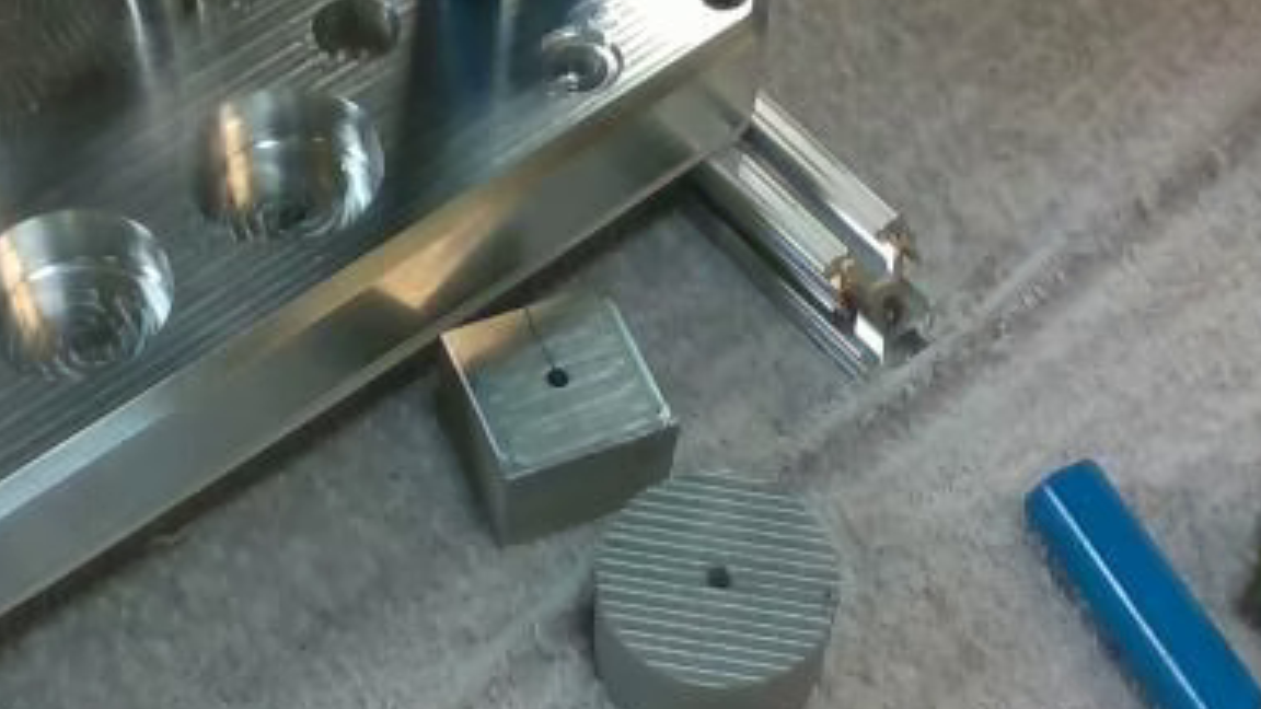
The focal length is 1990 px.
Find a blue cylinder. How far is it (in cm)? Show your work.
Location: (1180, 658)
Endpoints: (1105, 634), (1180, 581)
Size in pixels = sqrt((1180 - 1105)**2 + (634 - 581)**2) = 92 px
True size ~ 1.8 cm
Depth = focal length * true size / size in pixels = 1990 * 1.8 / 92 = 38.9 cm
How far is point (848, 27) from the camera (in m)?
0.504
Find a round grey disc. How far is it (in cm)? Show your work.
Location: (720, 569)
Endpoints: (598, 600), (833, 623)
Size in pixels = sqrt((833 - 598)**2 + (623 - 600)**2) = 236 px
True size ~ 4.7 cm
Depth = focal length * true size / size in pixels = 1990 * 4.7 / 236 = 39.6 cm
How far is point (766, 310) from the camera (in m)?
0.465
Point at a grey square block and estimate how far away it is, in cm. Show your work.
Location: (566, 428)
Endpoints: (460, 449), (651, 377)
Size in pixels = sqrt((651 - 460)**2 + (449 - 377)**2) = 204 px
True size ~ 4.3 cm
Depth = focal length * true size / size in pixels = 1990 * 4.3 / 204 = 41.9 cm
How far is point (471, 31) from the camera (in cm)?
42.8
